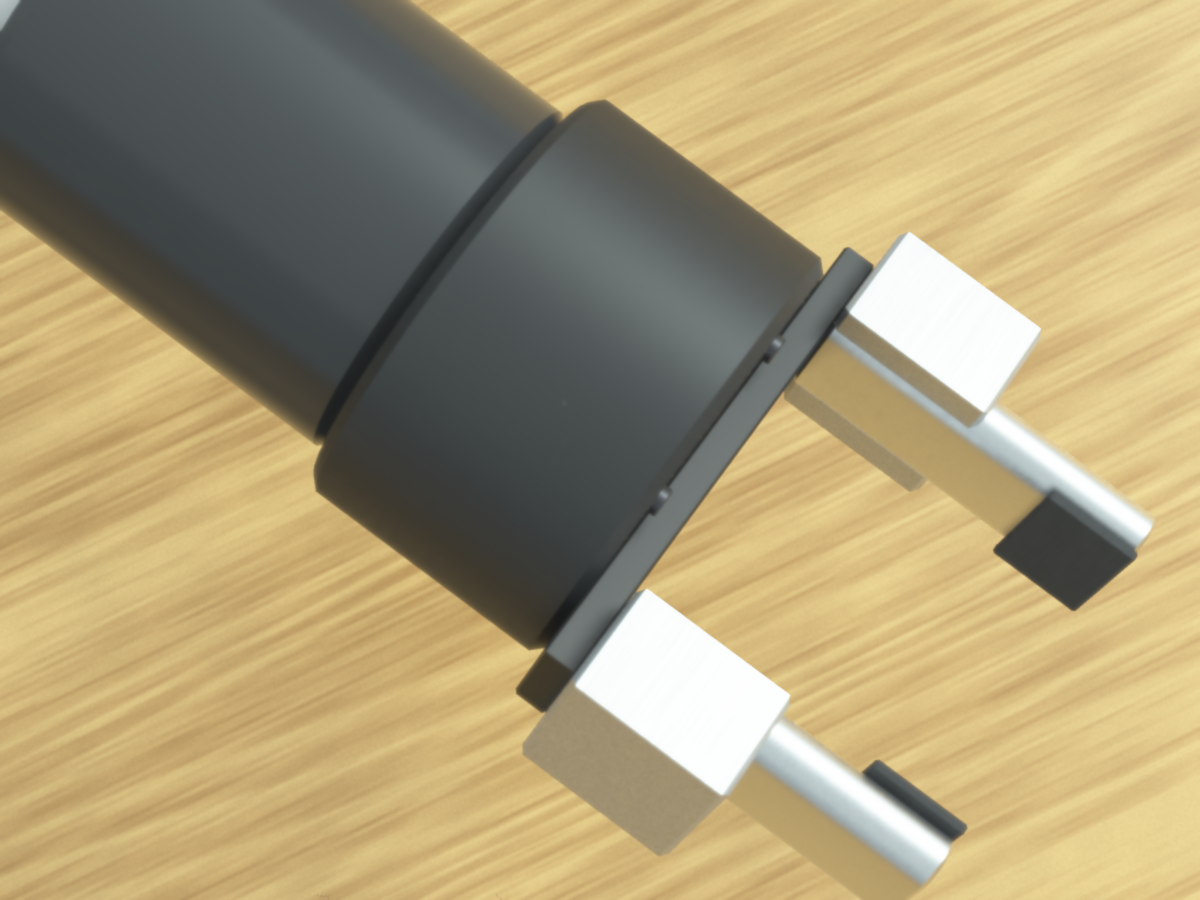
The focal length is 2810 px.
Looking through the camera, the surface at x=815, y=870 is about 66 centimetres away.
The real-world distance between the surface at x=437, y=524 and the surface at x=620, y=235 is approximately 5 centimetres.
A straight line from the surface at x=815, y=870 to the surface at x=708, y=687 would be 26 centimetres long.
